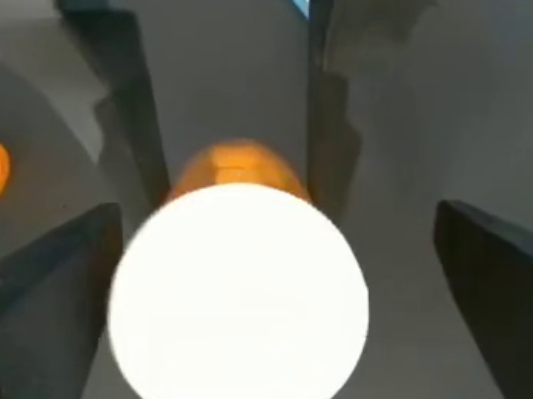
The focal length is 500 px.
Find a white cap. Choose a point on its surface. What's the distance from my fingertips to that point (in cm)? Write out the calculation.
Where the fingertips would meet: at (290, 226), depth ≈ 10.9 cm
White cap: at (238, 301), depth ≈ 8.2 cm
Ahead = object depth - fingertip depth = 8.2 - 10.9 = -2.7 cm
Right of the fingertips ≈ -1.1 cm
Down from the fingertips ≈ 0.8 cm
Straight-line distance = √(ahead² + right² + down²) = √((-2.7)² + (-1.1)² + 0.8²) = 3.0 cm
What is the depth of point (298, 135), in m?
0.245
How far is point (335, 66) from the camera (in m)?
0.106
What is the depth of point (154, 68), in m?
0.280
